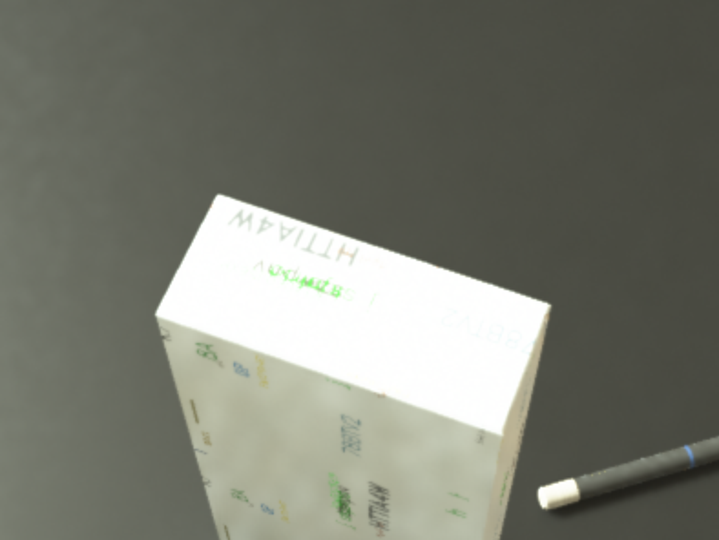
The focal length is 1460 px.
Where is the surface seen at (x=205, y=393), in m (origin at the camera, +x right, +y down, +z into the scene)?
(-0.040, 0.032, 0.380)

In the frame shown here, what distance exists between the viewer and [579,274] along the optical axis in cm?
57.6

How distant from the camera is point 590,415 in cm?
54.5

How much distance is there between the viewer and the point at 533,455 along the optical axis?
0.537 meters

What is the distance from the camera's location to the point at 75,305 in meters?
0.571

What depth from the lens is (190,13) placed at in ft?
2.110

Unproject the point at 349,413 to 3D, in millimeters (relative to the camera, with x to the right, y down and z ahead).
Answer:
(-2, 35, 355)

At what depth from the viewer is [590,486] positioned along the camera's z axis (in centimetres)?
52.2

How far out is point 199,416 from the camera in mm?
396

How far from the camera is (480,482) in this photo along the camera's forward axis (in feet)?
1.184

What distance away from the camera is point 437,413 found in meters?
0.336

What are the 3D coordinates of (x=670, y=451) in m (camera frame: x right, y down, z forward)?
(0.115, 0.067, 0.530)
